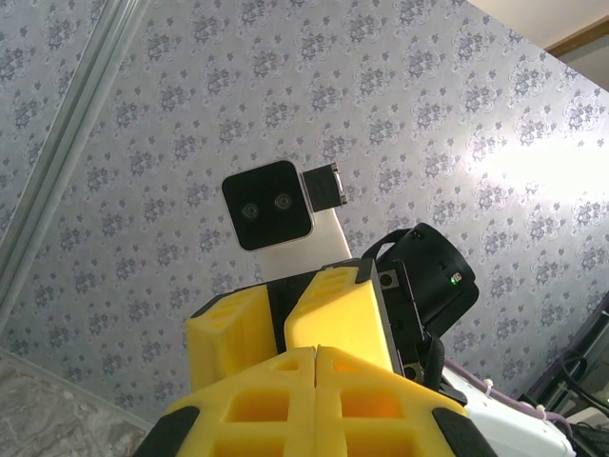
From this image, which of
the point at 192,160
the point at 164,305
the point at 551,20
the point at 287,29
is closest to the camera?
the point at 287,29

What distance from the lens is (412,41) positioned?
2.059 feet

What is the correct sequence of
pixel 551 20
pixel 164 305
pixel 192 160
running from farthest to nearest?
pixel 551 20 → pixel 164 305 → pixel 192 160

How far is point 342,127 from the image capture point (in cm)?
65.6

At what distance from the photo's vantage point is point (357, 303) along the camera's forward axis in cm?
12.0

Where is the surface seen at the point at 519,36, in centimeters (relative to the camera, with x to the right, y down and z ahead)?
(35.4, -32.4, 62.2)

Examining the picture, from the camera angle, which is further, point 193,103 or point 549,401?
point 549,401

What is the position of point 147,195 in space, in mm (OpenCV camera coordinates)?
(-296, -61, 684)

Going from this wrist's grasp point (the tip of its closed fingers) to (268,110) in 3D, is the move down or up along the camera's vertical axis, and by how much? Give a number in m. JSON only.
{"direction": "up", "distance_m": 0.242}

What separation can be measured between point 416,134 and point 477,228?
207 millimetres

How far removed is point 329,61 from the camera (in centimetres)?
63.7

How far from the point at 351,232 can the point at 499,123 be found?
0.322 meters

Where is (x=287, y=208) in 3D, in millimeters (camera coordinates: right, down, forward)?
(-11, -10, 195)

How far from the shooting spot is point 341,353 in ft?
0.278

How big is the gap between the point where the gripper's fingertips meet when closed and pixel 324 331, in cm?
1.9

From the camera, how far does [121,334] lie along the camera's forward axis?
734 millimetres

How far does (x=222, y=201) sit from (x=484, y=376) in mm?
618

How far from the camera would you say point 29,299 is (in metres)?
0.723

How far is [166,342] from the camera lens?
735mm

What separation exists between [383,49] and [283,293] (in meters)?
0.575

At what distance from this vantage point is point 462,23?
0.620 m

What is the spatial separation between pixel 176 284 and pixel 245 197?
0.576 meters

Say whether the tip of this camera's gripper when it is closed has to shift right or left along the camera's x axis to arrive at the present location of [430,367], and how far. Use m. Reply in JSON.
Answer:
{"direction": "right", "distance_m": 0.089}

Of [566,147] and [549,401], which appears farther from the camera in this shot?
[549,401]

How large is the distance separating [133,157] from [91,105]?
11.0 cm

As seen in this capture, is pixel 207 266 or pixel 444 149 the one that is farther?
pixel 207 266

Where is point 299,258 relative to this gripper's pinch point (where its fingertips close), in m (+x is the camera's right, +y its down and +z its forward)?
(-0.007, -0.019, 0.112)
